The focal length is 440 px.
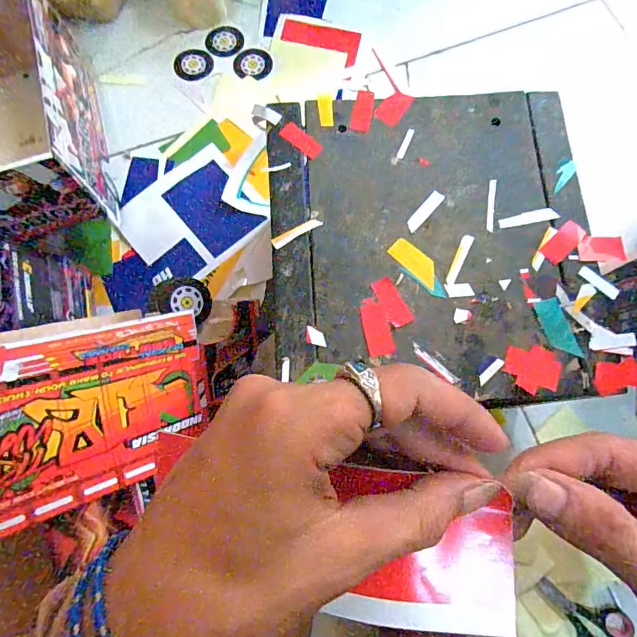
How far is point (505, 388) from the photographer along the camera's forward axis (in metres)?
0.34

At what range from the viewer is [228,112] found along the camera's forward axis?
2.046 feet

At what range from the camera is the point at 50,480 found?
1.100 feet

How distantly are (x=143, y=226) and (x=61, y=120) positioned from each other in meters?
0.16

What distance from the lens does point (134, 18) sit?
25.60 inches

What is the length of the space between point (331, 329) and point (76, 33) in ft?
1.95

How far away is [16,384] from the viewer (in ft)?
1.05

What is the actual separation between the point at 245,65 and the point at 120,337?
47.2cm

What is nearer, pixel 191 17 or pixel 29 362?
pixel 29 362

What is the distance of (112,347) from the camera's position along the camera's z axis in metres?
0.36

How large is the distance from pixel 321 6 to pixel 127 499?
707 millimetres

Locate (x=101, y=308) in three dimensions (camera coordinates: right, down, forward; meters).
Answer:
(-0.264, -0.012, 0.539)

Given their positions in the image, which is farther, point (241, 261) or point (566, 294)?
point (241, 261)

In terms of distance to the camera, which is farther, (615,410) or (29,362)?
(615,410)

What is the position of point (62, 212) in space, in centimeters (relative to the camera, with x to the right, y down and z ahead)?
(-26.6, -11.0, 46.0)

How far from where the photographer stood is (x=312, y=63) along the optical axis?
0.64 m

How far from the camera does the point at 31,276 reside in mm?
455

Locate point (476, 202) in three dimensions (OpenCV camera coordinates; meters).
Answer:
(0.135, -0.099, 0.379)

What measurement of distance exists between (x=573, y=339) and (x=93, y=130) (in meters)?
0.56

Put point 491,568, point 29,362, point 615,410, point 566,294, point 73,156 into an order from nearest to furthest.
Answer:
point 491,568 → point 29,362 → point 566,294 → point 73,156 → point 615,410

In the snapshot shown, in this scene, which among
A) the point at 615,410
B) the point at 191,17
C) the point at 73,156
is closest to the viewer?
the point at 73,156

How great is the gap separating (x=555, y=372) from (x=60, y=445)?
38.4 centimetres

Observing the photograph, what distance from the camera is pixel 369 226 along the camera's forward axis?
0.38 meters
